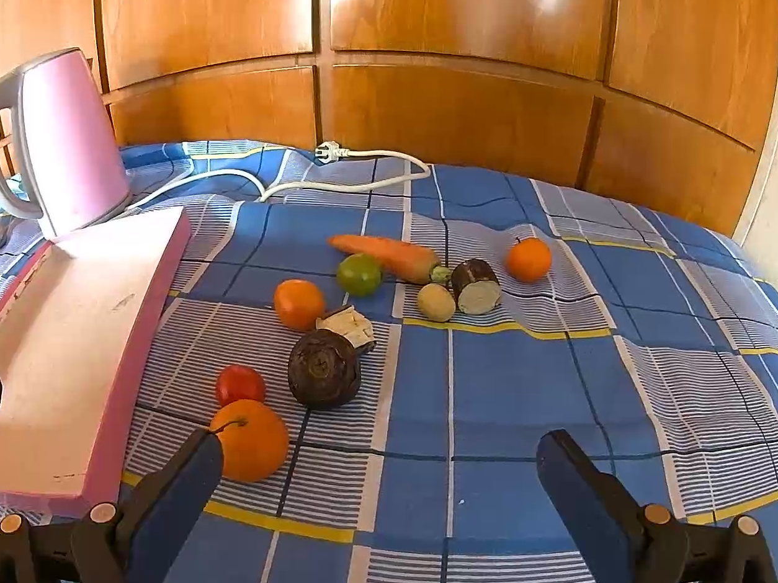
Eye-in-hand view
1. Horizontally in the camera view, the space between the pink kettle and the green fruit @ (357,273) lies on which side of the green fruit @ (357,273), left or right?
Left
2. If the two vertical halves of the frame changed places, would the pink kettle be found to the left of the centre line?
No
3. If the red fruit @ (237,382) were knocked straight sideways toward the farther of the photo's left and right edges, which edge would it head for, right or left?
Right
4. Viewed from the camera, which direction does the carrot move if it trades places with the red fruit @ (237,382): left or right?
Left
5. A curtain is lowered over the photo from its top edge. Which of the pink kettle or the carrot gets covered first?
The pink kettle
